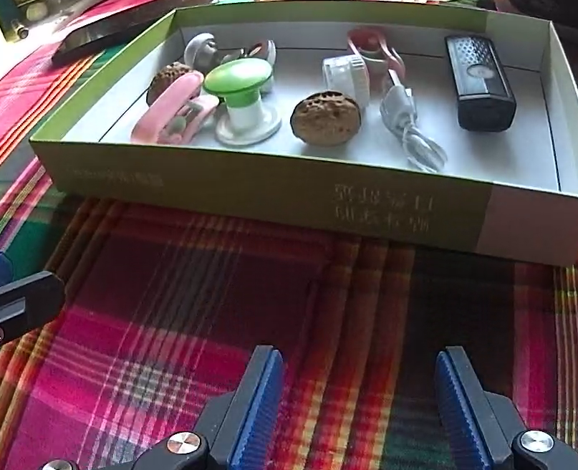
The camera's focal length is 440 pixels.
Question: How far is pixel (188, 424) from me, looking through this camera (cm)? Digits only.
Answer: 12.7

Question: Between pixel (420, 47) and pixel (124, 400), what's closest to the camera?
Answer: pixel (124, 400)

Question: If I'm looking through this camera, how far away is pixel (271, 185) (cm)? Digits only.
Answer: 15.3

Question: Next: pixel (483, 409) or pixel (127, 23), which is closer to the camera?
Answer: pixel (483, 409)

Question: What's the distance from my viewpoint to pixel (273, 198) (cm)? Digits only.
Answer: 15.9

Question: Any idea how far pixel (271, 185) is from pixel (420, 47) (cm)? Digits only.
Answer: 14.7

Question: What is the Euclidean distance between pixel (124, 400) and pixel (188, 424) (cm)? Digits only.
Answer: 2.6

